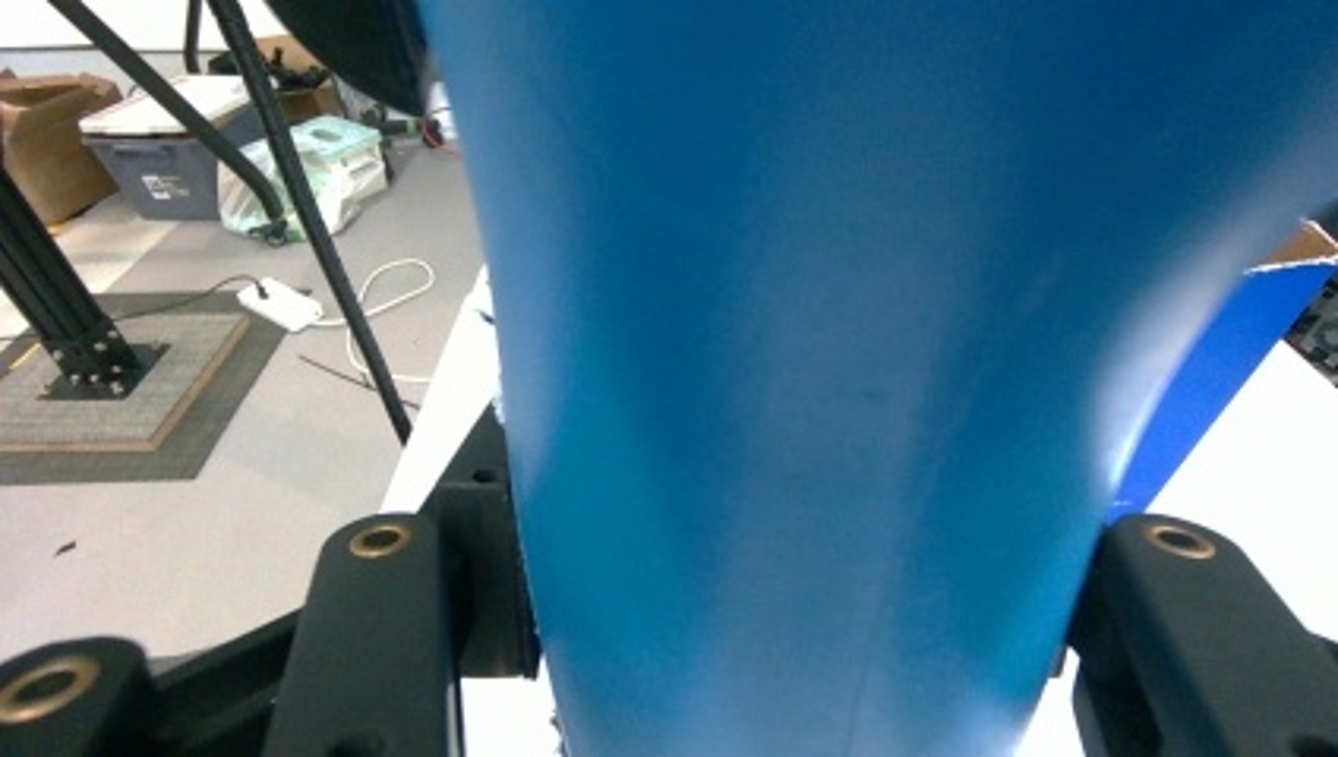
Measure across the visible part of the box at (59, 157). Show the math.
Real span ≈ 46.6 cm
Edges: (59, 77), (59, 222)
Span in pixels = 222 - 77 = 145 px
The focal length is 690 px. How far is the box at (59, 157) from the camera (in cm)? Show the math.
Depth = focal length × real span / span in pixels = 690 × 46.6 / 145 = 221.8 cm
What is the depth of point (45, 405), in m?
1.427
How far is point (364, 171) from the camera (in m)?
2.053
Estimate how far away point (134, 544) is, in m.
1.202
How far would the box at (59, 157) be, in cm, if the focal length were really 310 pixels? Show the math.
Depth = focal length × real span / span in pixels = 310 × 46.6 / 145 = 99.6 cm
